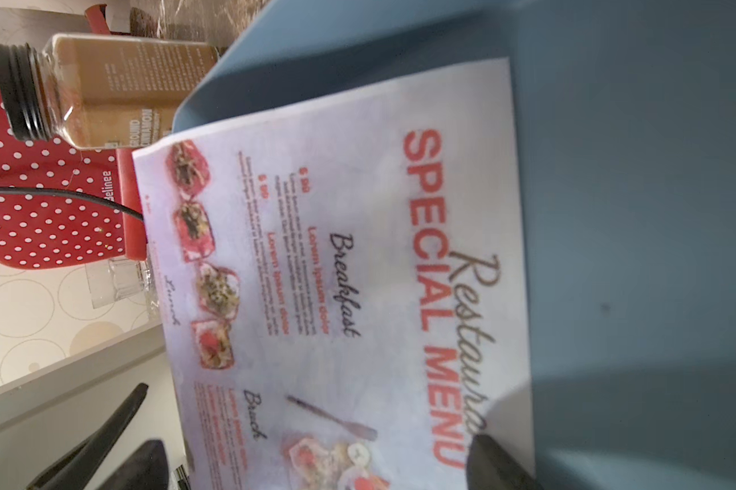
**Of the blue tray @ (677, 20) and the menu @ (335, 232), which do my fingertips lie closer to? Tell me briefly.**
My pick is the menu.

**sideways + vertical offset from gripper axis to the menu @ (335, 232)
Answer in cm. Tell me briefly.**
Shift 0.4 centimeters to the right and 4.5 centimeters up.

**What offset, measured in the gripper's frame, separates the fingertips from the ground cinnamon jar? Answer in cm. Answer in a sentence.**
You'd move 10.6 centimeters to the left, 6.5 centimeters up and 13.1 centimeters forward.

